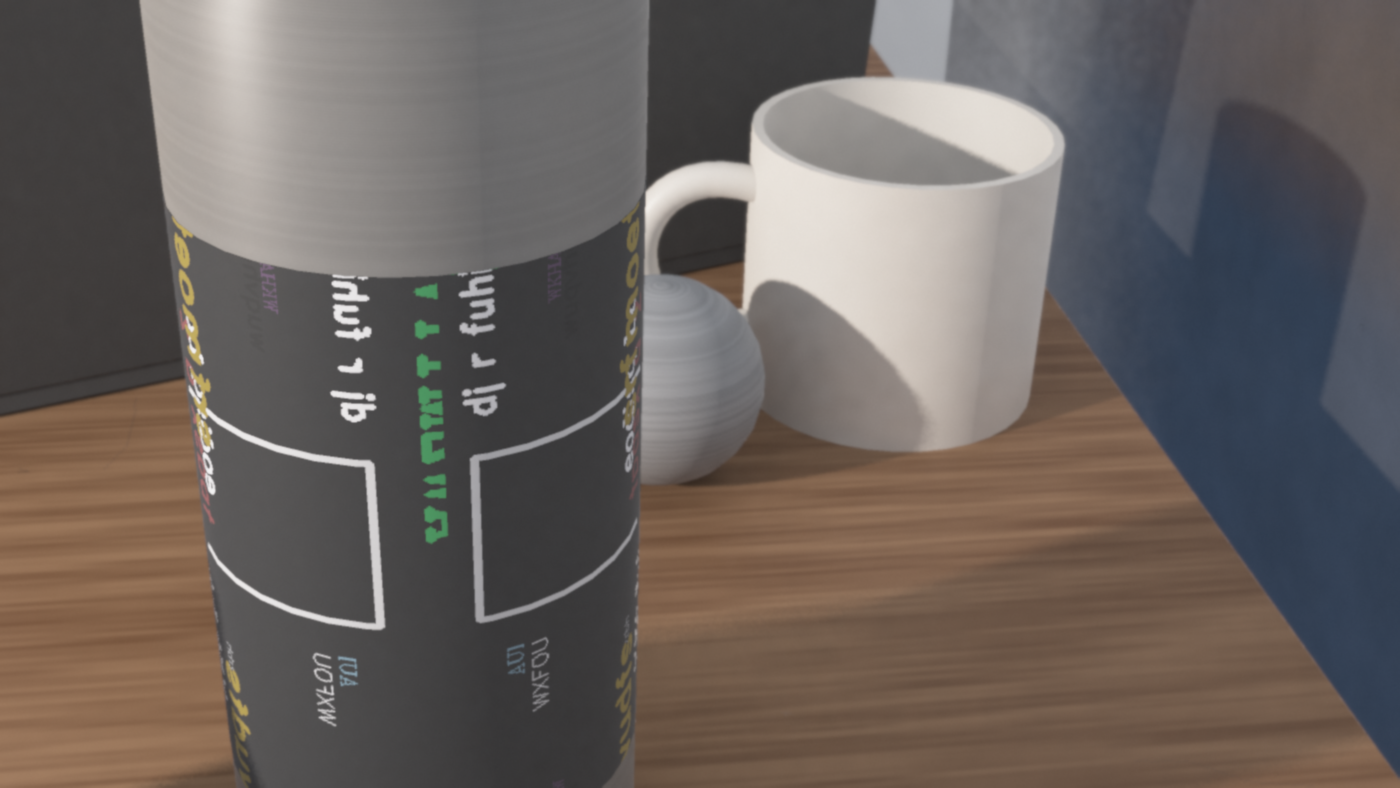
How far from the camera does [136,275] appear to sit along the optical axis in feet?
1.655

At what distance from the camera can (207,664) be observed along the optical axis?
16.35 inches

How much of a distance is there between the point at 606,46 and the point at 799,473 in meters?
0.254

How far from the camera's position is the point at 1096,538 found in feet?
1.554

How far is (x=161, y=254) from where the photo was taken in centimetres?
50.5

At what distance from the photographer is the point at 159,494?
47.7cm

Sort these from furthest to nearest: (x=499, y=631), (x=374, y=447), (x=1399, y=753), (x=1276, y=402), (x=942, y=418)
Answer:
(x=1276, y=402) → (x=1399, y=753) → (x=942, y=418) → (x=499, y=631) → (x=374, y=447)

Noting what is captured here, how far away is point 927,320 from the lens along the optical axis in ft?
1.605

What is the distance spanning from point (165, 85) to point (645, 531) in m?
0.236

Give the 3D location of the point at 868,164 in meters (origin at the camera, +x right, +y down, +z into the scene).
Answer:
(0.052, -0.071, 0.557)

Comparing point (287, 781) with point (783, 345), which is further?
point (783, 345)

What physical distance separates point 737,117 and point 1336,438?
22.4cm

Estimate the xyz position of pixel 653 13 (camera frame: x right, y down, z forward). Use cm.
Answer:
(-1.4, -11.5, 54.1)

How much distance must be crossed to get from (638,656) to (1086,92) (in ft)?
1.528

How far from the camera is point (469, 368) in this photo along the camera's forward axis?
0.867ft

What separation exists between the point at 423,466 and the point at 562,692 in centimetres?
5.5

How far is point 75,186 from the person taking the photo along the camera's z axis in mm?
481

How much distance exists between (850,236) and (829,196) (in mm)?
12

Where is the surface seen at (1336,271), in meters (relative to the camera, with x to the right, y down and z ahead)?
(0.208, -0.040, 0.587)

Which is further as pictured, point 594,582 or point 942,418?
point 942,418

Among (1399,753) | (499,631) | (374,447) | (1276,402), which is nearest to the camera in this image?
(374,447)

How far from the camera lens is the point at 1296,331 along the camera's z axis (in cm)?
61.6
